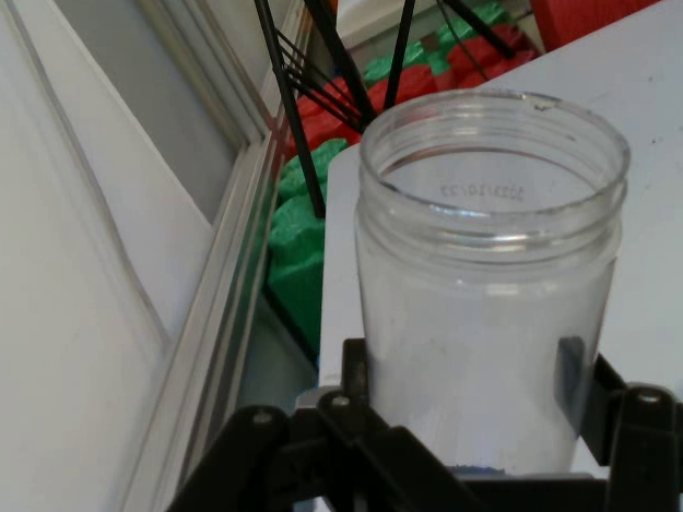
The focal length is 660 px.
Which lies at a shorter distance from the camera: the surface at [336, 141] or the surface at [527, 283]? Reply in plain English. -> The surface at [527, 283] is closest.
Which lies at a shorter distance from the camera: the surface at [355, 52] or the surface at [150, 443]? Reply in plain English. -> The surface at [150, 443] is closest.
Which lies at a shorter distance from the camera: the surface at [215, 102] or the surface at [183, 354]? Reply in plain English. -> The surface at [183, 354] is closest.
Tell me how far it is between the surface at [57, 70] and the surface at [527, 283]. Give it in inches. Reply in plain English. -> About 28.2 inches.
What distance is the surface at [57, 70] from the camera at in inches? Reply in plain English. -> That's 28.5 inches.
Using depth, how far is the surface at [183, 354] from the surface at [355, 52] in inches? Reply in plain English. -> Approximately 32.8 inches.
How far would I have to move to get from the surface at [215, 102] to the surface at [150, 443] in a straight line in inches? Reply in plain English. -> I'd say 26.7 inches.
